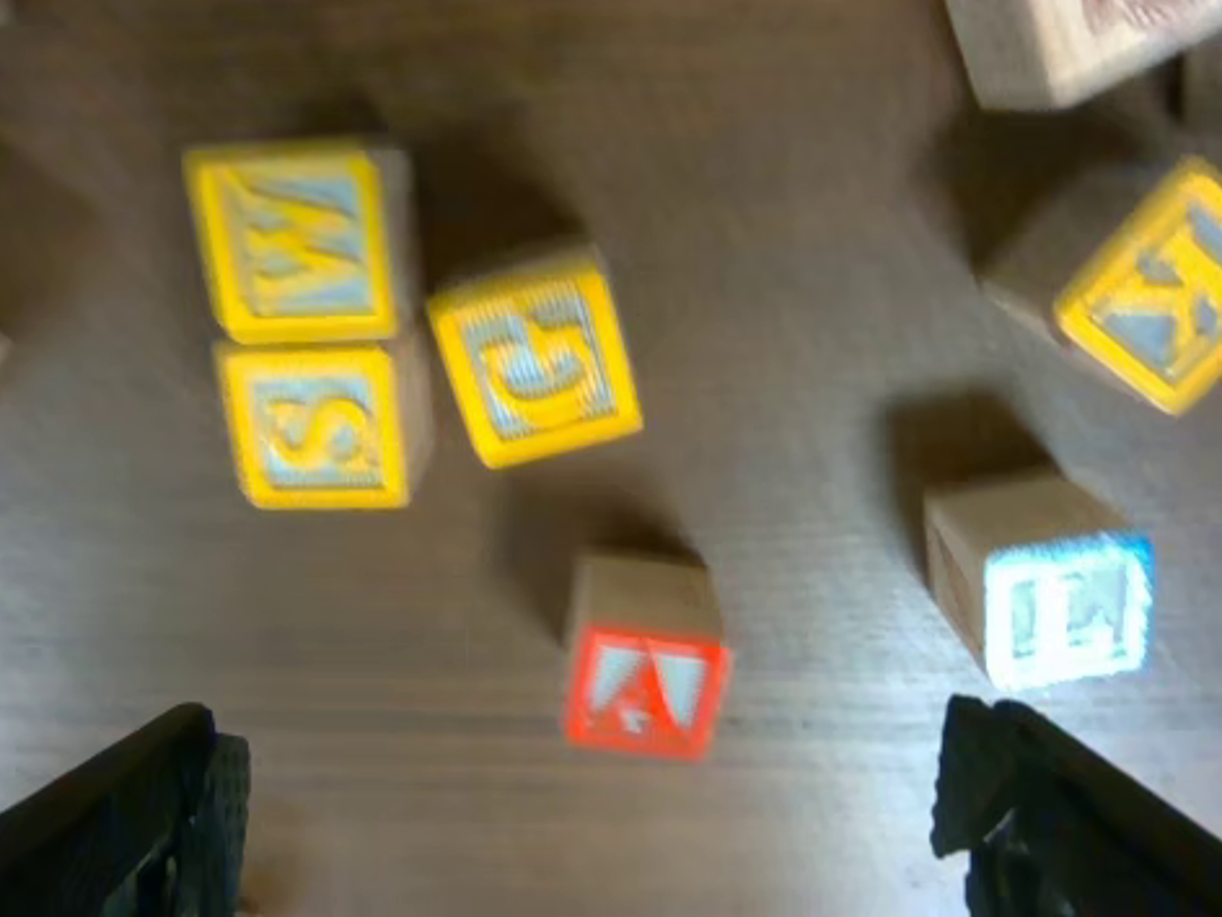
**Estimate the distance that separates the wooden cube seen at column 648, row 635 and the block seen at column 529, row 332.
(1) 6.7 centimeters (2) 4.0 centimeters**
1

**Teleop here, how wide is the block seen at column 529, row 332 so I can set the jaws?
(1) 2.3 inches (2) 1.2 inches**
2

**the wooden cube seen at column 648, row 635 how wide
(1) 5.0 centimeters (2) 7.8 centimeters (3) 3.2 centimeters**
3

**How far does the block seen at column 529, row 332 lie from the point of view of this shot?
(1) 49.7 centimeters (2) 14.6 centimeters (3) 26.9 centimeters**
2

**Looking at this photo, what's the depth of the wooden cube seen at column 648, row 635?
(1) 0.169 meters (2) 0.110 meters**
1

